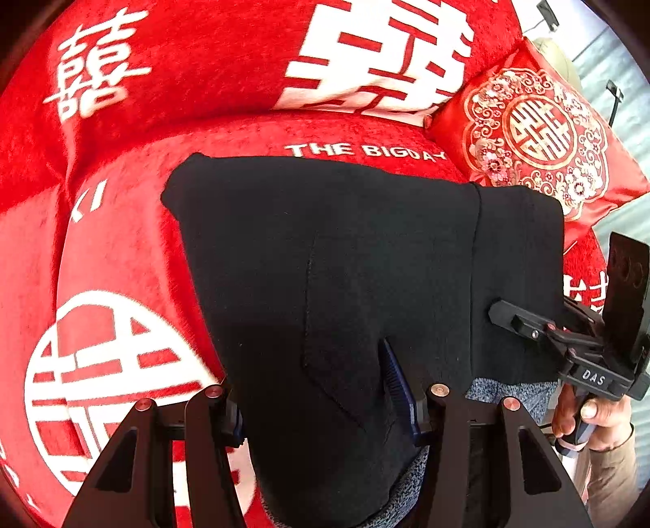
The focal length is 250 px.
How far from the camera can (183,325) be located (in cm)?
17.6

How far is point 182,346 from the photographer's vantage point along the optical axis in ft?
0.558

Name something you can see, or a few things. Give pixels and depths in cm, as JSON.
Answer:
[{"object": "red cover", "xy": [358, 134], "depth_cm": 35.3}]

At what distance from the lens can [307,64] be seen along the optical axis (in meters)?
0.246

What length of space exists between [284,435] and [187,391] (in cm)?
11.7

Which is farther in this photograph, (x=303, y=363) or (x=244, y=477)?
(x=244, y=477)

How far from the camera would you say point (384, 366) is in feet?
0.361

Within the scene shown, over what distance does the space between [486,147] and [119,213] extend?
1.800ft

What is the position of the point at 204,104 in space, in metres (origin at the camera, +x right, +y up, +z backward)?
(-0.159, 0.224, -0.240)

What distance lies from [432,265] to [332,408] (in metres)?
0.099

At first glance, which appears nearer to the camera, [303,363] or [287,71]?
[303,363]

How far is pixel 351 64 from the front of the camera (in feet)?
0.871

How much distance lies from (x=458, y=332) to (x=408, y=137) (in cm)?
40.4

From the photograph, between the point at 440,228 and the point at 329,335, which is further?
the point at 440,228

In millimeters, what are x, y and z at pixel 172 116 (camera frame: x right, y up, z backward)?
(-202, 211, -232)

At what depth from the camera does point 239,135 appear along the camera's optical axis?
0.284m

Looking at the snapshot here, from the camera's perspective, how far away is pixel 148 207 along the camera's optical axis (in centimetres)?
21.0

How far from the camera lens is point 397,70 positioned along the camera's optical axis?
29.2 centimetres
